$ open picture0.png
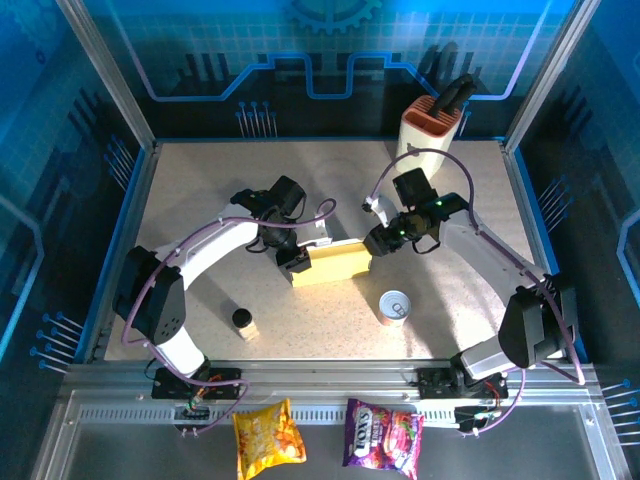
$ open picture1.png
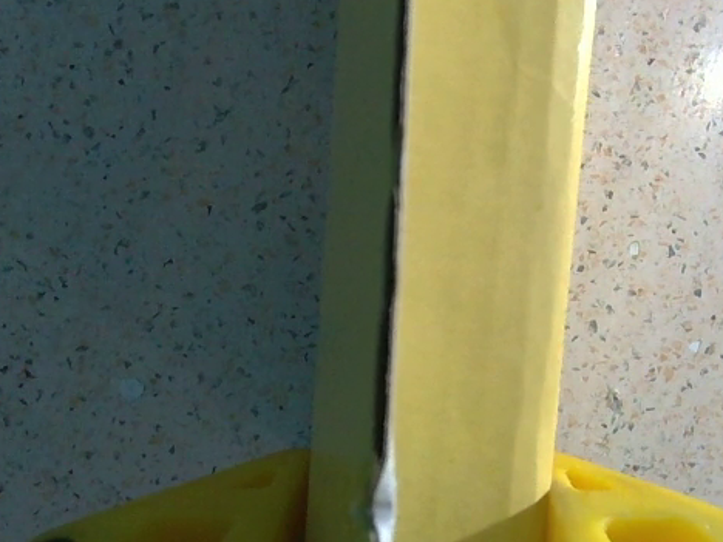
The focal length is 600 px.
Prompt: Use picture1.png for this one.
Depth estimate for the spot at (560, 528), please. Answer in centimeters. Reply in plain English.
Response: I'd say 6.8 cm.

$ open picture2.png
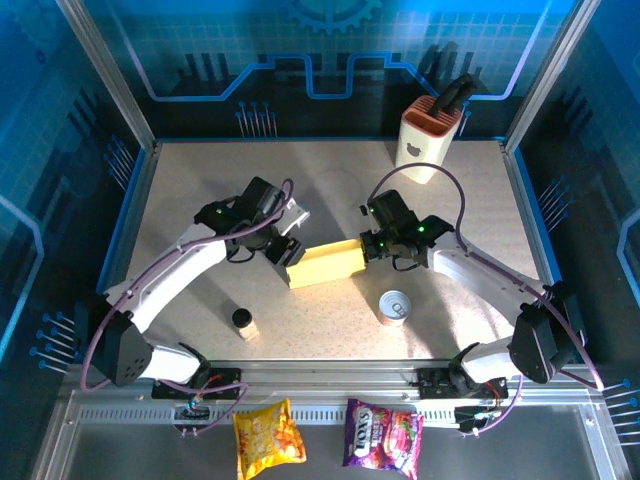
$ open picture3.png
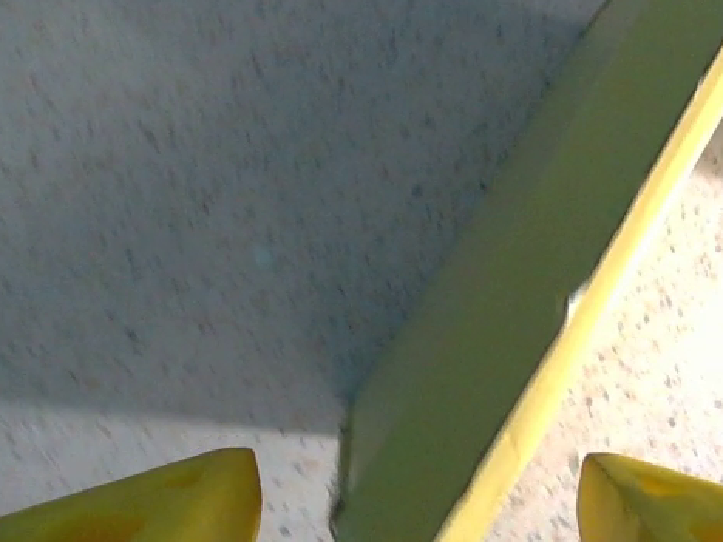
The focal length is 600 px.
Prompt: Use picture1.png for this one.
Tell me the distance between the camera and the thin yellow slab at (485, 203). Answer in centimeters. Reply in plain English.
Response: Its depth is about 6.3 cm.

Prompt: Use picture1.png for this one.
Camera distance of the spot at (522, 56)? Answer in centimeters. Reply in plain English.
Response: Roughly 6.3 cm from the viewpoint.

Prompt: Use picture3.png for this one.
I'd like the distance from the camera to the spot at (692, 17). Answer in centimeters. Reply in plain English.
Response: About 12.7 cm from the camera.

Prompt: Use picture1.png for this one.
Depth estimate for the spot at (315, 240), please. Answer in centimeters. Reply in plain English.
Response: It's roughly 19.9 cm from the lens.

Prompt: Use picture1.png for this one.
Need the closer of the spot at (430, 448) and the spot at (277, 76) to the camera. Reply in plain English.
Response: The spot at (430, 448) is closer.

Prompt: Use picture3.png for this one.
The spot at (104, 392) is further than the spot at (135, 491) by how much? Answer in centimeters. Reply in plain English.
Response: Something like 18.4 cm.

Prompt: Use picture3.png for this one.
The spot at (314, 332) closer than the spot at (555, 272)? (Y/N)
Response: N

